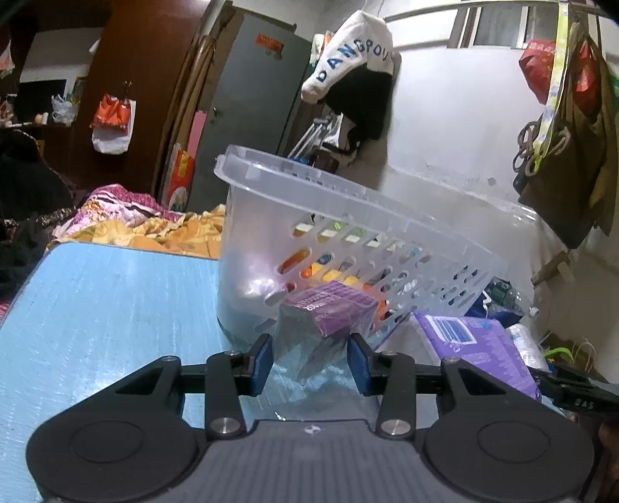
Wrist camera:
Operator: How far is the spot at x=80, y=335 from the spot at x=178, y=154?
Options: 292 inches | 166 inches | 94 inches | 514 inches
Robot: 94 inches
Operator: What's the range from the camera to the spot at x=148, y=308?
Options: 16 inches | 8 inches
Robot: 8 inches
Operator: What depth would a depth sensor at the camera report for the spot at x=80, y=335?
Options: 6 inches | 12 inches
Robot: 6 inches
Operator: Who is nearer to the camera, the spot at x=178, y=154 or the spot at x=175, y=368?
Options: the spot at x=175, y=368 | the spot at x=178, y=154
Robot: the spot at x=175, y=368
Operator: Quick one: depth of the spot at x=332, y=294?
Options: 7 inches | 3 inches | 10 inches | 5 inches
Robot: 7 inches
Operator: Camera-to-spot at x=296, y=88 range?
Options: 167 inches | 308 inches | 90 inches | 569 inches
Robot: 90 inches
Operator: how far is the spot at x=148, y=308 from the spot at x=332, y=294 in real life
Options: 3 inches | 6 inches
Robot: 6 inches
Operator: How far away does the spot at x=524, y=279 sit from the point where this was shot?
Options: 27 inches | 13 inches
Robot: 27 inches
